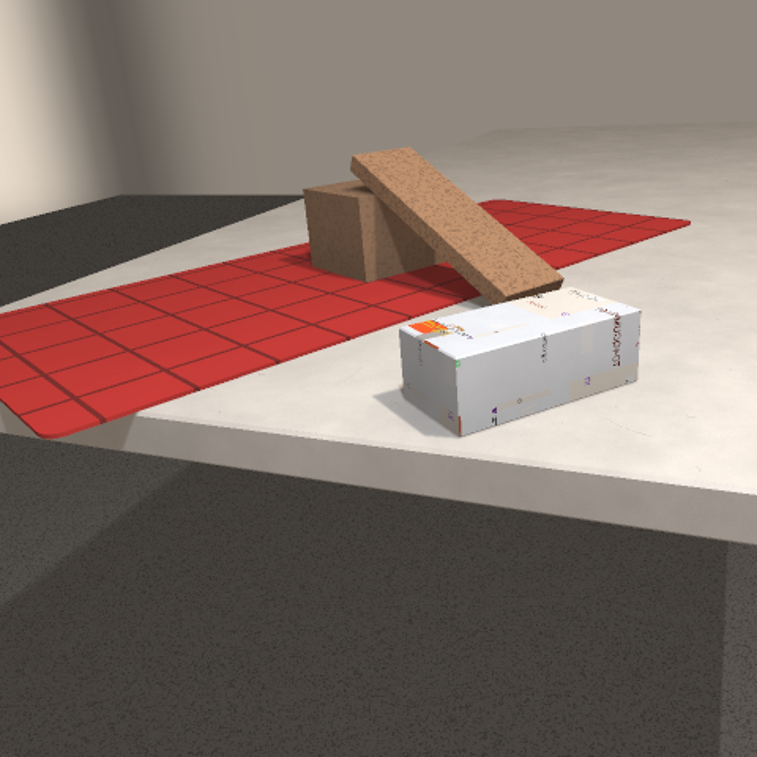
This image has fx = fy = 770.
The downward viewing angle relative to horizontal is 22 degrees.
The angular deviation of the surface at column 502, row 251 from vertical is 64 degrees.
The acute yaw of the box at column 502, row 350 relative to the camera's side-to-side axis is 26 degrees.
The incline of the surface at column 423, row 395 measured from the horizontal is 90 degrees.
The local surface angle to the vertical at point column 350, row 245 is 0 degrees.
